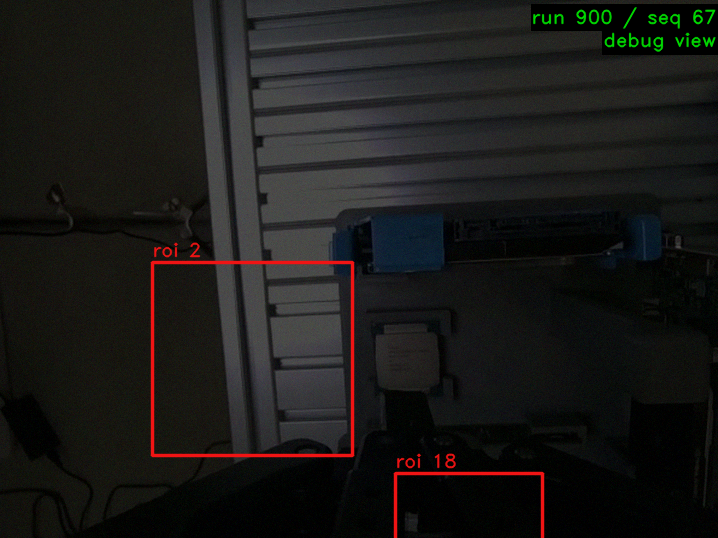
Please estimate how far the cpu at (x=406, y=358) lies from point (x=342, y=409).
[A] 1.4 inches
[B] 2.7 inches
B

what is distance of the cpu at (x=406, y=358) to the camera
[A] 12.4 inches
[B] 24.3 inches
A

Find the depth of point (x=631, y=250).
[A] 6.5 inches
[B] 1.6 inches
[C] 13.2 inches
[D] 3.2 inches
A

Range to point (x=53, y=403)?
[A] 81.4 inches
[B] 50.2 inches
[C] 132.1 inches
B

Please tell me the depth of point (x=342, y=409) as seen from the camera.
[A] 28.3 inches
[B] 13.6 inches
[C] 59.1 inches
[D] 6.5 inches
B

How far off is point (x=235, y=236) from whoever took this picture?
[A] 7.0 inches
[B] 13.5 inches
B

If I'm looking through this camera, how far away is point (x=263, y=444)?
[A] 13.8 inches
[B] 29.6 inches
A

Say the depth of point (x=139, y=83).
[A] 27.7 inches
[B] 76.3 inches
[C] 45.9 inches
C

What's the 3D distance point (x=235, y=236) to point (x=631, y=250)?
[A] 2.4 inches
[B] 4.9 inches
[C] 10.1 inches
C

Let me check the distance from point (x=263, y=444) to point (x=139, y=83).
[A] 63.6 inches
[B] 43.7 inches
B

